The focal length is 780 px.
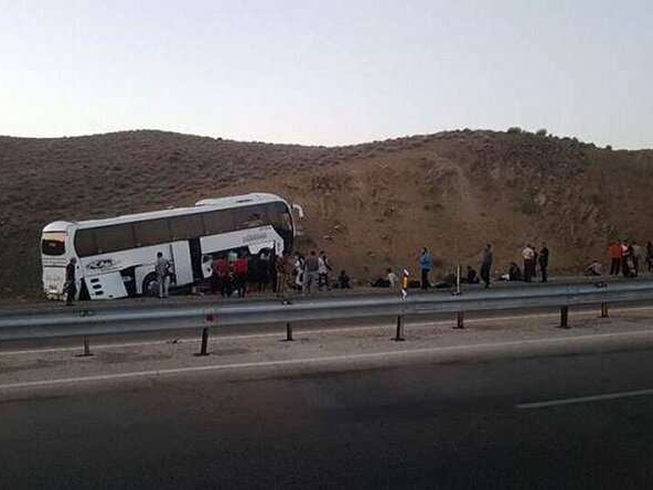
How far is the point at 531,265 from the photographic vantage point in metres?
31.8

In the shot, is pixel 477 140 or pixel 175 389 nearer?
pixel 175 389

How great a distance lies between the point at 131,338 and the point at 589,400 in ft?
28.8

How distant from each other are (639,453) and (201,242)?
2464 centimetres

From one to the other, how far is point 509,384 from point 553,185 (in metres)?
45.1

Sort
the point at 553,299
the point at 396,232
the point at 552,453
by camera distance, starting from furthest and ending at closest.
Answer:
the point at 396,232 > the point at 553,299 > the point at 552,453

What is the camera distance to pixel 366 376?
32.6 feet

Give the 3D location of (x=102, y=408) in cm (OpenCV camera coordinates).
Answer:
(-238, 173, 819)

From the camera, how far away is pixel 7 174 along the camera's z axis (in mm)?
50116

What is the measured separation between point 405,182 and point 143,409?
139 ft

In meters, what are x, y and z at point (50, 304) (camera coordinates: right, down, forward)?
(-9.54, 2.04, 26.66)

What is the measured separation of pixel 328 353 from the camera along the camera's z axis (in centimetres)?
1140

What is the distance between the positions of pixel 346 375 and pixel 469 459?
3828 millimetres

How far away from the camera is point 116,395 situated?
8.84 meters

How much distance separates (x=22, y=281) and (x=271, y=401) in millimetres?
30071

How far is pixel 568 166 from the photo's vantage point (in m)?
54.4

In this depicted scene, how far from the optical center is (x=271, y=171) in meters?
52.1

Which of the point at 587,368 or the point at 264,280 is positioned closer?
the point at 587,368

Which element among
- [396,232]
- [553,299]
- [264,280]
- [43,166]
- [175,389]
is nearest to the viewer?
[175,389]

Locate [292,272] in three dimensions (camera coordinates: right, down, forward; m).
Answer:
(-1.34, 1.08, 30.97)

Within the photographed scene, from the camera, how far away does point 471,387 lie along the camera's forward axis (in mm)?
9142

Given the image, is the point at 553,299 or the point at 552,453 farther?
the point at 553,299

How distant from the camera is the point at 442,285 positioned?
28.9 m
